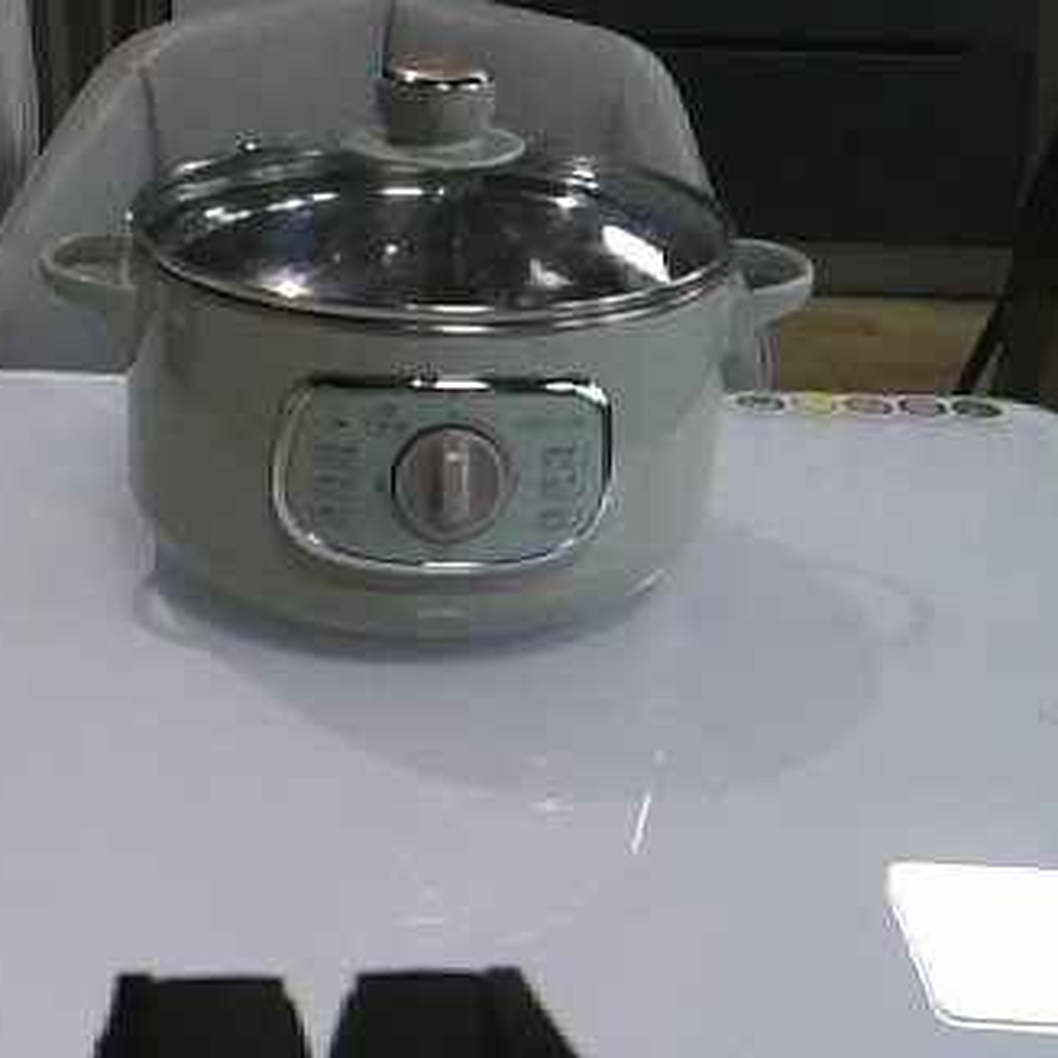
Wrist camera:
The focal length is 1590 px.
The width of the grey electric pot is twenty-six centimetres.
